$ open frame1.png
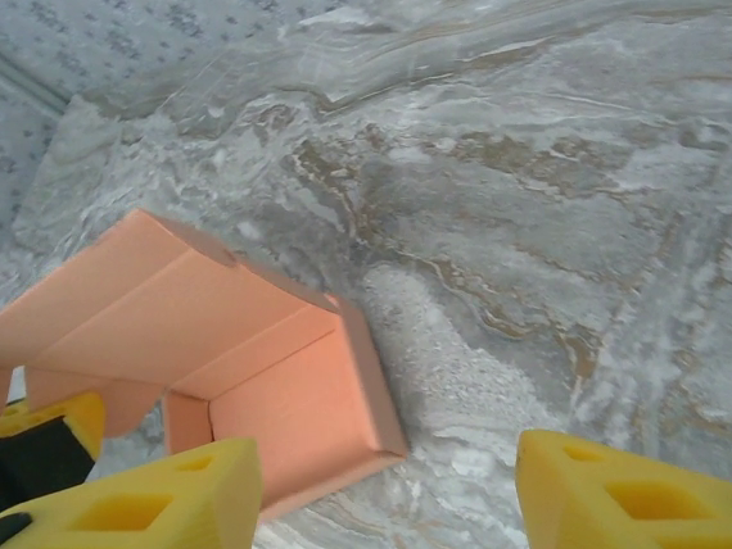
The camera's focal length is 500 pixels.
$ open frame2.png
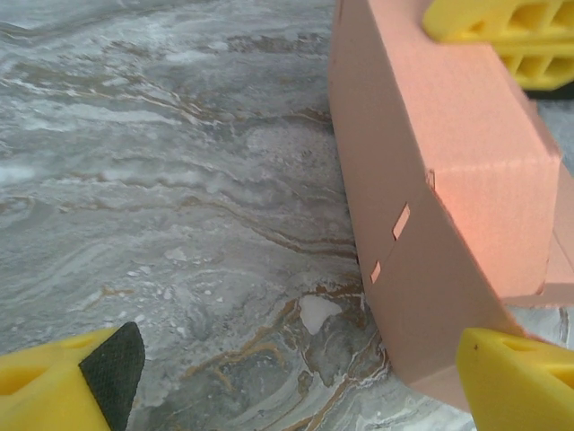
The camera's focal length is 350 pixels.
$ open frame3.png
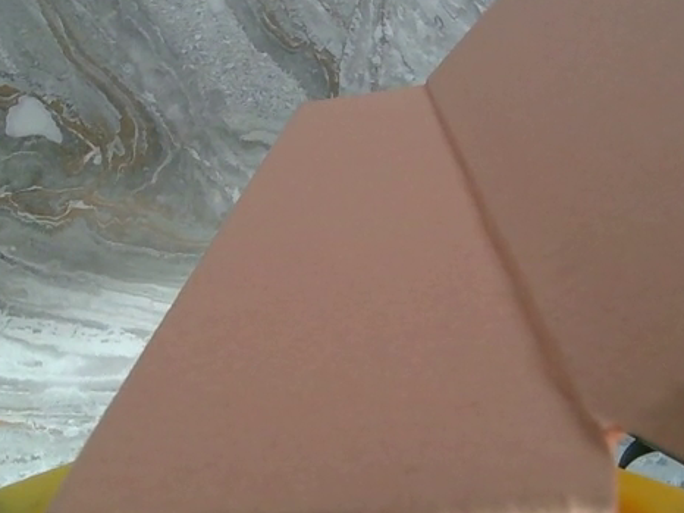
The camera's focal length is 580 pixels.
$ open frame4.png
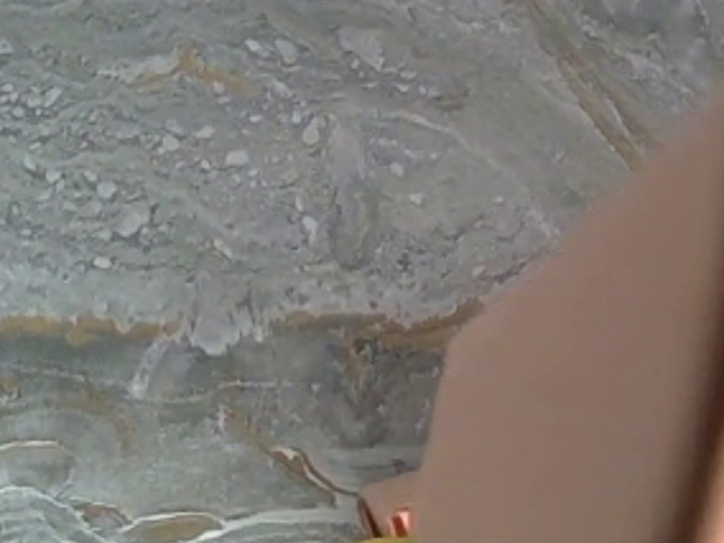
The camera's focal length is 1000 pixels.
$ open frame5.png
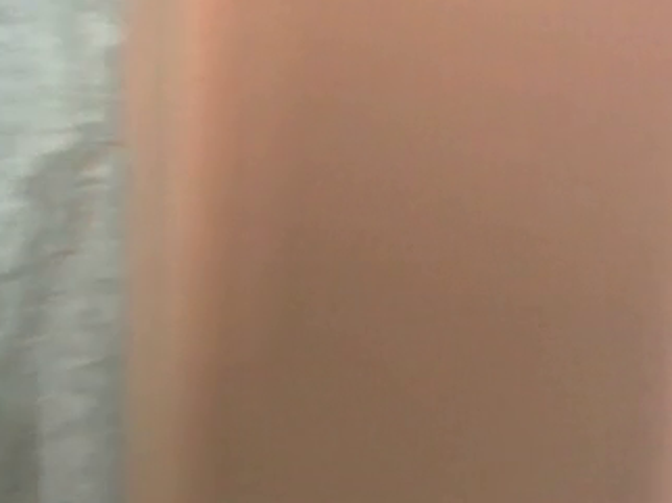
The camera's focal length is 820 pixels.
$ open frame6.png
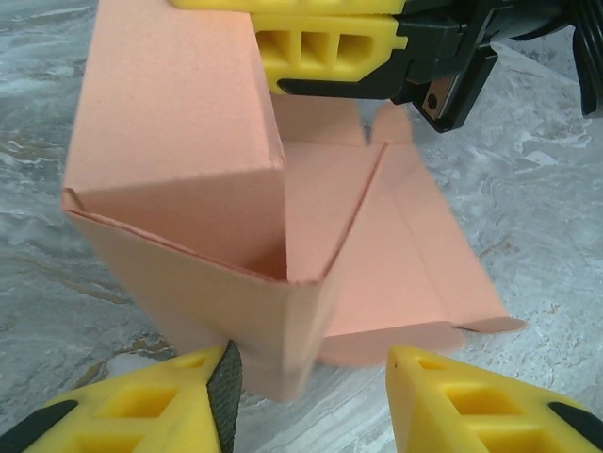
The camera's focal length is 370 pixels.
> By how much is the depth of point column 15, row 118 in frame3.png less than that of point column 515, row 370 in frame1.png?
0.070 m
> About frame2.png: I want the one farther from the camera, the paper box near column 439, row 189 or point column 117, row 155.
point column 117, row 155
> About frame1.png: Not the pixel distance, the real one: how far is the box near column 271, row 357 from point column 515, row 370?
approx. 0.166 m
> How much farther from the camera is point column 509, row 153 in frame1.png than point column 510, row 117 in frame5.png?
0.254 m
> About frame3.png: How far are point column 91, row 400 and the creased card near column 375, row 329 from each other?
approx. 0.198 m
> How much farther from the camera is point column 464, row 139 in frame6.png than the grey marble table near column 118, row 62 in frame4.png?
0.138 m
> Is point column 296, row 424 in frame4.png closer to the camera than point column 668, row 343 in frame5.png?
no
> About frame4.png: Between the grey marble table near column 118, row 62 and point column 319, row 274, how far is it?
approx. 0.055 m
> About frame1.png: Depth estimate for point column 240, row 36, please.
approx. 0.587 m
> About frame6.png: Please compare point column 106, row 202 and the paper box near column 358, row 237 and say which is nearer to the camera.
point column 106, row 202
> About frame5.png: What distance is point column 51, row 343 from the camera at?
approx. 0.121 m
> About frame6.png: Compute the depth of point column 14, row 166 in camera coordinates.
approx. 0.208 m
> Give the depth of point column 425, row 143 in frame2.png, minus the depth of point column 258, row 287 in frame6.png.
0.036 m
